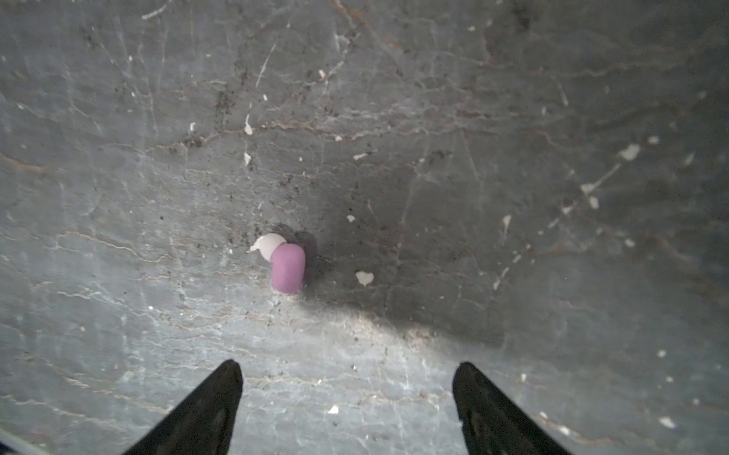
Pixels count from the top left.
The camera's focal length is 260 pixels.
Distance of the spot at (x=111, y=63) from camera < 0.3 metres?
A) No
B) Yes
B

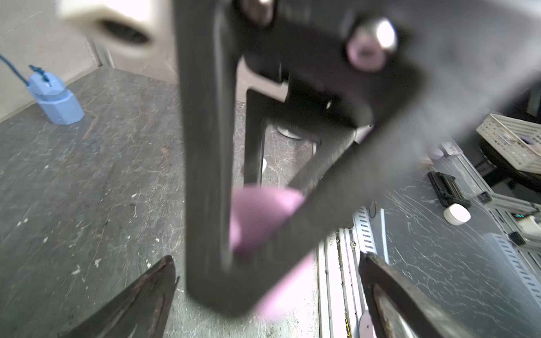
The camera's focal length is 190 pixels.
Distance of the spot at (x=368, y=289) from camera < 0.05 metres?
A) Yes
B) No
B

